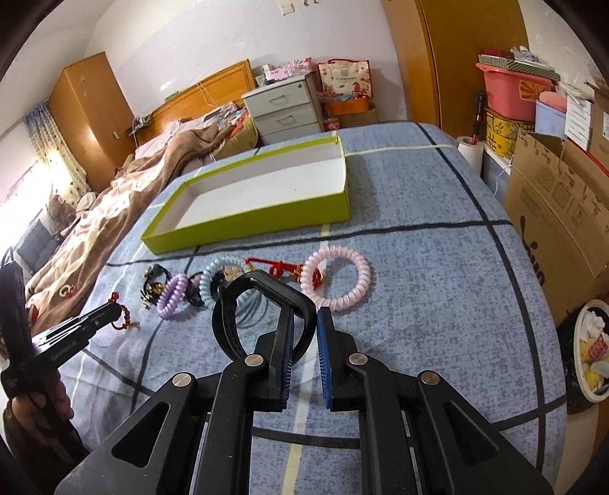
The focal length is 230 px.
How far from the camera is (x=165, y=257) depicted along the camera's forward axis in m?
0.273

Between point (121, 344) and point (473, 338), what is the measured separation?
321 millimetres

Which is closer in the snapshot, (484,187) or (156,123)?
(484,187)

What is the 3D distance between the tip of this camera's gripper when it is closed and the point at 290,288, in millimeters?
20

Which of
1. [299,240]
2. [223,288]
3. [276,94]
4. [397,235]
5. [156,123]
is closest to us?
[223,288]

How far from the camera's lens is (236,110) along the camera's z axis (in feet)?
4.592

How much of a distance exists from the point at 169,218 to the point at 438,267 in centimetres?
36.4

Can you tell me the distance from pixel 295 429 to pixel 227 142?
126.6 centimetres

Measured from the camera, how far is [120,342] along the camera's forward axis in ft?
0.627

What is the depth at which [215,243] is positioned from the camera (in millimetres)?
259

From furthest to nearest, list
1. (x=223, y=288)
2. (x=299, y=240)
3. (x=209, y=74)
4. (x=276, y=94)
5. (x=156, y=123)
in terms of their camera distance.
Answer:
(x=156, y=123)
(x=209, y=74)
(x=276, y=94)
(x=299, y=240)
(x=223, y=288)

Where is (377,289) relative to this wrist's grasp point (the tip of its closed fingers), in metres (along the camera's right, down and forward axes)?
(0.052, -0.013, 0.031)

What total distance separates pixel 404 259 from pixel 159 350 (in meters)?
0.226

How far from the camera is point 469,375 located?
0.099 m

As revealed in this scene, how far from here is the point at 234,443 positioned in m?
0.040

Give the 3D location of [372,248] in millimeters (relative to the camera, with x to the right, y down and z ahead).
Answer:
(56, -6, 186)

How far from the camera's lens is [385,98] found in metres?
1.366

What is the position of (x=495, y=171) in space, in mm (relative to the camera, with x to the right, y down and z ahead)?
(797, -348, 677)

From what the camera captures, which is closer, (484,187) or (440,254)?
(440,254)

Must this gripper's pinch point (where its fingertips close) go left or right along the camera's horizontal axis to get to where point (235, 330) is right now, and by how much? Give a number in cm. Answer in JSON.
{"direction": "left", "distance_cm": 4.1}

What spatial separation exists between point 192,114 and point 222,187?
5.969 feet

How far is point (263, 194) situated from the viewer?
296mm

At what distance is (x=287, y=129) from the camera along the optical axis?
127.7 centimetres

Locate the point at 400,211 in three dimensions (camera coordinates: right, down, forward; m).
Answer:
(0.091, -0.041, 0.204)

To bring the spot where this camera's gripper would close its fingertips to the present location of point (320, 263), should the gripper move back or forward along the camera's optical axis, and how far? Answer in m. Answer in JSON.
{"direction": "forward", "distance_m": 0.063}

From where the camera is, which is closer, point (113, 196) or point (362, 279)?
point (362, 279)

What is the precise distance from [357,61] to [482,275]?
164.6 cm
